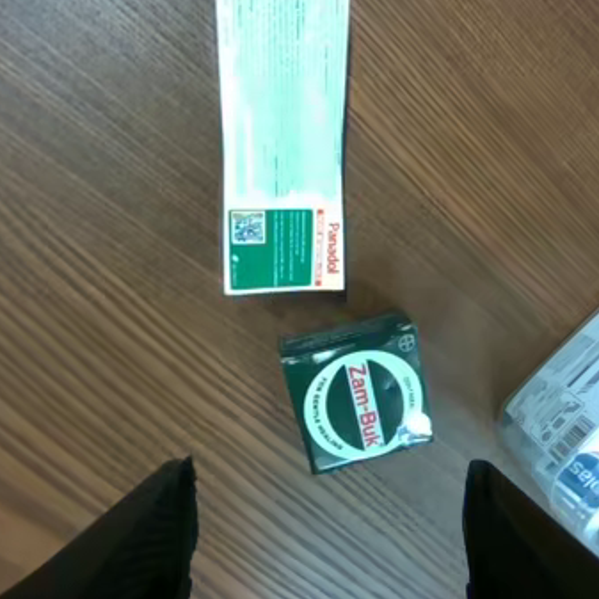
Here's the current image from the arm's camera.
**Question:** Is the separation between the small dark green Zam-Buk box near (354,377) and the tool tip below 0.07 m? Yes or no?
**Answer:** no

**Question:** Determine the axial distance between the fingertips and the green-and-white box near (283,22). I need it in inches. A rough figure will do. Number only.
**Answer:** 7

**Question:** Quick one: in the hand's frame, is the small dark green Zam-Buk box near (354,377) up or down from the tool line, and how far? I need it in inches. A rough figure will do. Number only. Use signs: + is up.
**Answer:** -3

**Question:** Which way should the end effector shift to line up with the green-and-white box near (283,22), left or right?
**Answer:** left

